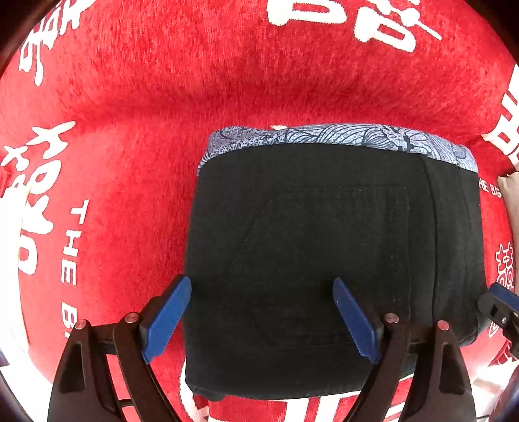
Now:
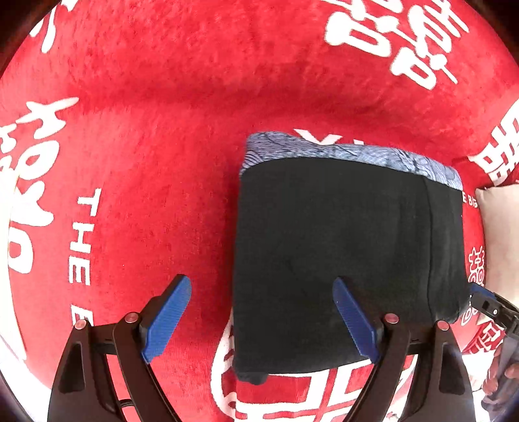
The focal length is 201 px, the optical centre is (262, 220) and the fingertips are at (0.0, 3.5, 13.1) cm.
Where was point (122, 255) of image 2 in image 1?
[100, 258]
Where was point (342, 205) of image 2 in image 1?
[304, 197]
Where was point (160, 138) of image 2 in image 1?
[138, 150]
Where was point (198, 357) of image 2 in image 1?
[165, 364]
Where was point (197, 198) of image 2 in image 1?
[167, 205]
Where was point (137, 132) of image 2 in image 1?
[120, 147]
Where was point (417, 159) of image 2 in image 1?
[411, 135]
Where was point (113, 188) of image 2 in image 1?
[97, 198]
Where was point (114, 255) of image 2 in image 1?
[95, 258]
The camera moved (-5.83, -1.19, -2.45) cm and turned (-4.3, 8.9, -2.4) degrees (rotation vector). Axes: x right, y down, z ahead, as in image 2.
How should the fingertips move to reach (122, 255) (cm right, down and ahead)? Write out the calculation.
Match in image 1: (100, 258)
Lens distortion: too large to triangulate
Depth by eye ≈ 15.6 cm
Right of the camera ≈ -13.4 cm
Down from the camera ≈ 3.3 cm
Offset = (right, down, depth) - fingertips = (-13.4, 3.3, 15.6) - (0.0, 3.5, 13.1) = (-13.4, -0.2, 2.5) cm
Between the fingers? no
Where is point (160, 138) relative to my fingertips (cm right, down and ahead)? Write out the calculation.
Match in image 1: (138, 150)
Lens distortion: too large to triangulate
Depth by eye ≈ 18.9 cm
Right of the camera ≈ -11.3 cm
Down from the camera ≈ -9.1 cm
Offset = (right, down, depth) - fingertips = (-11.3, -9.1, 18.9) - (0.0, 3.5, 13.1) = (-11.3, -12.6, 5.8) cm
Between the fingers? no
